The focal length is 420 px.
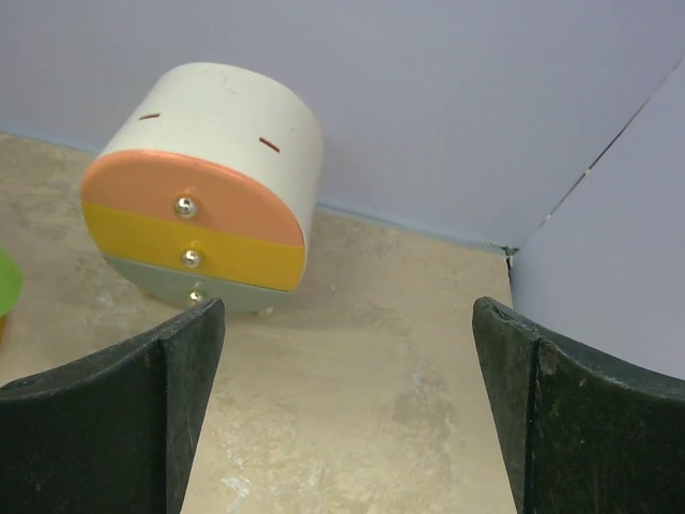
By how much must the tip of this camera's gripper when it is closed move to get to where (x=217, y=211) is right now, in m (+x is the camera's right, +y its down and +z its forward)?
(-0.122, -0.063, 0.241)

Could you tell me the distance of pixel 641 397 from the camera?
6.3cm

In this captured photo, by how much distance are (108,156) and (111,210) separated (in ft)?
0.20

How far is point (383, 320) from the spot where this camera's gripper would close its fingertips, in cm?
45.7

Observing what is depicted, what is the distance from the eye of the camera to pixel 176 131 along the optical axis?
37.3 cm

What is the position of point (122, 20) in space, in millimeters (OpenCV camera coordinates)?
(-285, -303, 520)

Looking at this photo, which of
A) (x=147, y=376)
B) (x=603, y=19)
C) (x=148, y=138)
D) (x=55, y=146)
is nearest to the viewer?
(x=147, y=376)

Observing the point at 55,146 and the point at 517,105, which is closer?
the point at 517,105

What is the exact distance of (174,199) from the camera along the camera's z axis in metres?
0.38

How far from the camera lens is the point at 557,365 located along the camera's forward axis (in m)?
0.09

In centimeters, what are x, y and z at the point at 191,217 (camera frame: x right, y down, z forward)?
(-15.1, -4.3, 39.9)

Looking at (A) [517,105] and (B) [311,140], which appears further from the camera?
(A) [517,105]

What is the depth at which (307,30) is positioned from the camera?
0.51m

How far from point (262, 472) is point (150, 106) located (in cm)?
39.6

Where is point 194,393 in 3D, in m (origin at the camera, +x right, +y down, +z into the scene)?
(-0.045, 0.038, 0.121)

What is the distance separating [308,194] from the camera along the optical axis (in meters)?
0.45

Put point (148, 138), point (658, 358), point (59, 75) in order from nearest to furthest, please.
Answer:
point (148, 138) → point (658, 358) → point (59, 75)

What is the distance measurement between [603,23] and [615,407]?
55.0 centimetres

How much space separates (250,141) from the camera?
1.285 feet

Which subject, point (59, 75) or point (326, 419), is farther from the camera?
point (59, 75)

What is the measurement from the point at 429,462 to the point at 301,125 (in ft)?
1.37

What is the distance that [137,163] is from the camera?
0.36 m

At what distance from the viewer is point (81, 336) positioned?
1.626 ft

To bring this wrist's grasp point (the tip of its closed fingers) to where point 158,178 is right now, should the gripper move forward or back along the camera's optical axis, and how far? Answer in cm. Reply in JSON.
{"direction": "forward", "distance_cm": 21.8}

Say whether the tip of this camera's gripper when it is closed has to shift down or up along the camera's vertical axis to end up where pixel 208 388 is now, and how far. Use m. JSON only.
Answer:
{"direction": "down", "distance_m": 0.024}

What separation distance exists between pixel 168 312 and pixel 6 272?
0.21m

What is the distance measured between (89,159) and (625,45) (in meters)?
0.76
